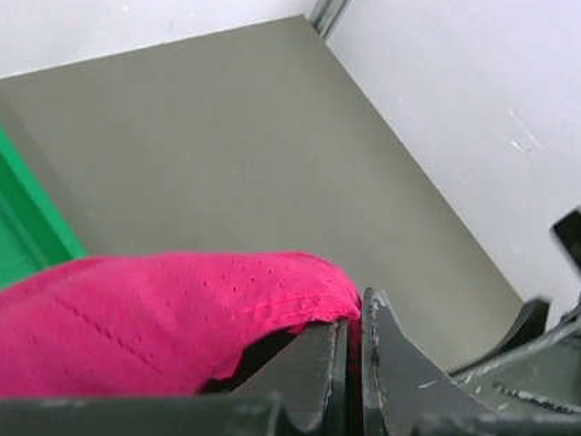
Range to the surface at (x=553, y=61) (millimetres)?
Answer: around 609 millimetres
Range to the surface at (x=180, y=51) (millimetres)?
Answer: around 694 millimetres
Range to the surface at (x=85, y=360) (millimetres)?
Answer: around 130 millimetres
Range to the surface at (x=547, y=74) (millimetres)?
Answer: around 618 millimetres
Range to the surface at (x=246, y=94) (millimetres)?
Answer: around 704 millimetres
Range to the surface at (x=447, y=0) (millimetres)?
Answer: around 681 millimetres
